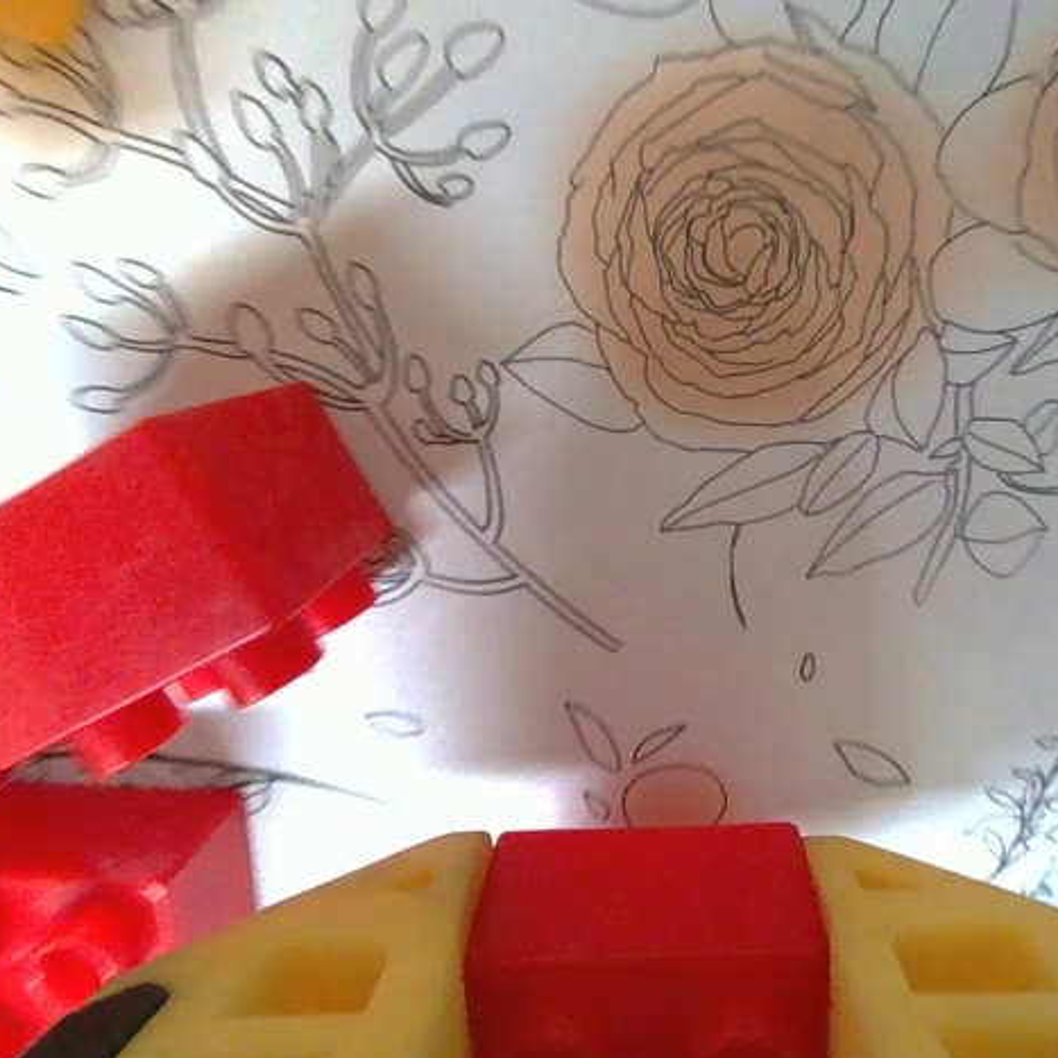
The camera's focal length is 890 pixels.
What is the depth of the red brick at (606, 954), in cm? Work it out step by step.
Real size ~ 2.8 cm
Opposite edges: (467, 954), (828, 954)
Size in pixels = 828 - 467 = 361 px
Distance from the camera = focal length * real size / size in pixels = 890 * 2.8 / 361 = 6.9 cm
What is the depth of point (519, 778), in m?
0.11
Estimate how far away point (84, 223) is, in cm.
9.4
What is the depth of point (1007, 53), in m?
0.09
